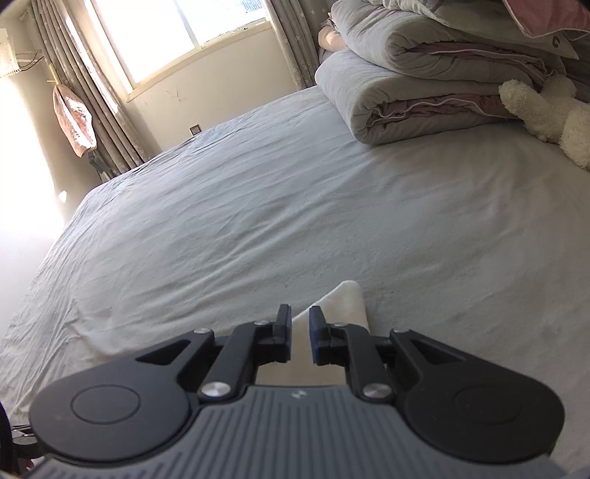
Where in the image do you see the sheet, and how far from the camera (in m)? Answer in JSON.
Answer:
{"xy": [257, 220], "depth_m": 0.430}

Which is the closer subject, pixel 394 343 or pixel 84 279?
pixel 394 343

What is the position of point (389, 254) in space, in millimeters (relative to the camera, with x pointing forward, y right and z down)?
(291, 102, 10)

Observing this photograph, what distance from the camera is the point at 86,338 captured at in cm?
36.6

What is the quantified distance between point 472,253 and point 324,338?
0.234 m

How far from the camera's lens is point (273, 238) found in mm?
384

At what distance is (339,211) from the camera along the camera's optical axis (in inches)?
14.85

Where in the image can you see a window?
(177,29)

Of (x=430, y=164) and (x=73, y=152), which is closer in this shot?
(x=430, y=164)

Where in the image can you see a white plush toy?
(553, 110)

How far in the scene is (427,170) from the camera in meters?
0.371

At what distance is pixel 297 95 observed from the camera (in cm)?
102.0

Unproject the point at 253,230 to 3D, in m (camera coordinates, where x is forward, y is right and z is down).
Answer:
(0.417, -0.066, -0.023)

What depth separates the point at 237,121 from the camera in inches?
41.30

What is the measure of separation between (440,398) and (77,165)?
2.646 metres

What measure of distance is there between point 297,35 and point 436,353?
7.083 ft

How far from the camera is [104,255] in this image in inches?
23.04

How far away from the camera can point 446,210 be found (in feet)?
0.990

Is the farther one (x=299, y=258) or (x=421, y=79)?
(x=421, y=79)

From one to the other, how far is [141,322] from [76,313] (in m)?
0.261
